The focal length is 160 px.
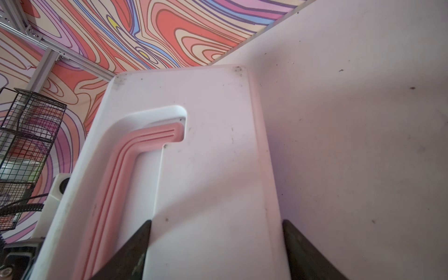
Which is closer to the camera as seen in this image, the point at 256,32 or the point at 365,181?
the point at 365,181

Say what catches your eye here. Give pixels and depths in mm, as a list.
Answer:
- pink handle [126,170]: 118 mm

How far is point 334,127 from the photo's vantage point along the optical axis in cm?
16.1

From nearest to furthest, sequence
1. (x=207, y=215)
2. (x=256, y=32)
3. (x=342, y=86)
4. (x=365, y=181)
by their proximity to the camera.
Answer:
(x=207, y=215), (x=365, y=181), (x=342, y=86), (x=256, y=32)

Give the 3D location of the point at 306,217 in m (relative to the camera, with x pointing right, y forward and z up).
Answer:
(0.091, 0.154, -0.071)

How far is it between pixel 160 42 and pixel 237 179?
0.490 m

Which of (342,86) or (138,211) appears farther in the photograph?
(342,86)

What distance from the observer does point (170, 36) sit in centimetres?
41.9

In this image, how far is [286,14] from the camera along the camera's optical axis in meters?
0.287

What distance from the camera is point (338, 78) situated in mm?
173

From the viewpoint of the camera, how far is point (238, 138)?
0.098m

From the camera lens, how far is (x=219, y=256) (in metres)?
0.074

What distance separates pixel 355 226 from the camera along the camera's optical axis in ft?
0.418

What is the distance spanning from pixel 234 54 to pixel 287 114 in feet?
0.693

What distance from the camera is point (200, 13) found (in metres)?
0.340

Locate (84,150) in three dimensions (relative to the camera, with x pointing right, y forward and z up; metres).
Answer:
(-0.093, 0.112, -0.007)

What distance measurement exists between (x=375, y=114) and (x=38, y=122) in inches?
31.55
